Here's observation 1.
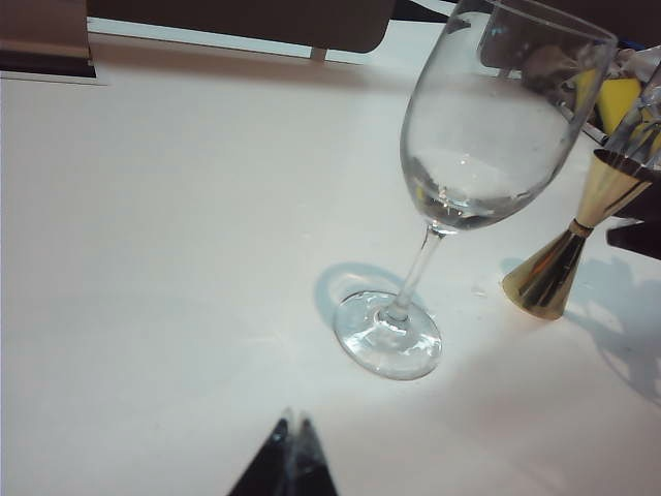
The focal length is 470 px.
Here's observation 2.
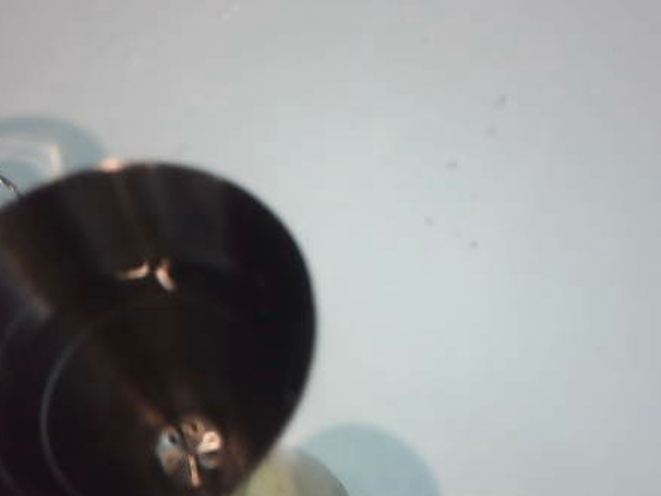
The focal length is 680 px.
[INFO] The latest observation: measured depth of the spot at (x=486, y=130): 10 in
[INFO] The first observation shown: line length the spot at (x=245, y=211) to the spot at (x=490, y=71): 9 in
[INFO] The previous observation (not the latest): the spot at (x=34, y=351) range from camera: 9 in
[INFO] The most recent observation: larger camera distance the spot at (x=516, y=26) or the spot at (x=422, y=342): the spot at (x=516, y=26)
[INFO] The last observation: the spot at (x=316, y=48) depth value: 11 in
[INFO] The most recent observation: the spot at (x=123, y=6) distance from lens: 12 in
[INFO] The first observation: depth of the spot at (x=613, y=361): 14 in
